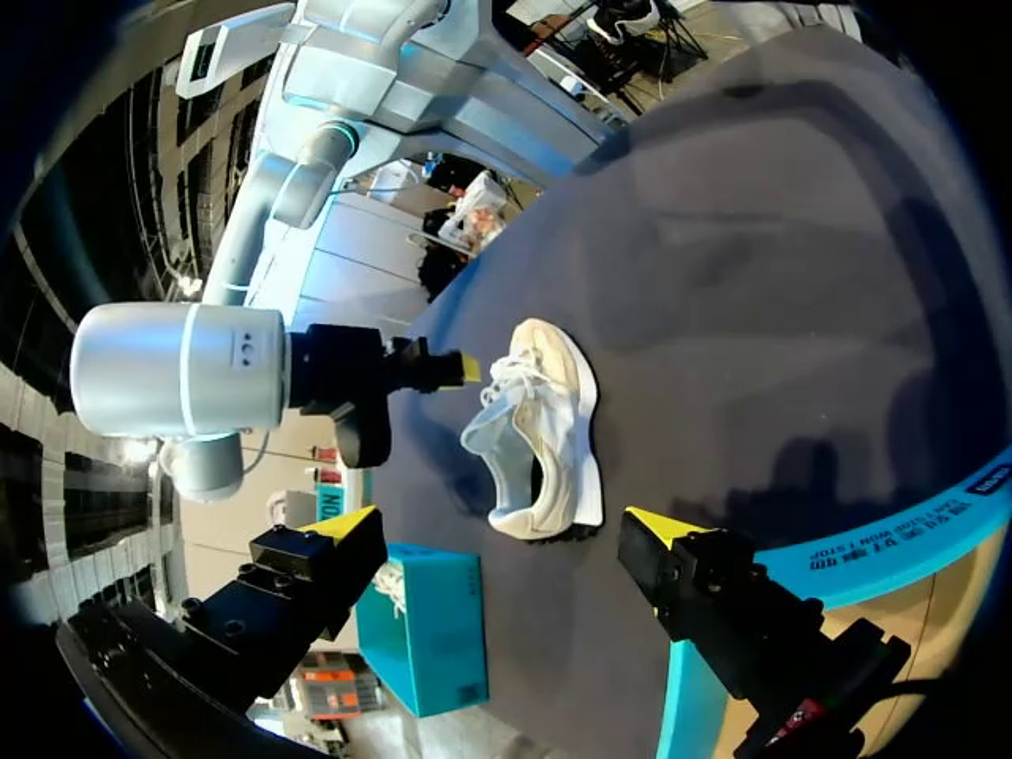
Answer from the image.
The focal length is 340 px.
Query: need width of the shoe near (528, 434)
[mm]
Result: 145 mm.
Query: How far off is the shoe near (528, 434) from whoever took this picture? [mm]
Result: 336 mm.
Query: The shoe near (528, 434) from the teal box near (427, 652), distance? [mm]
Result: 395 mm.
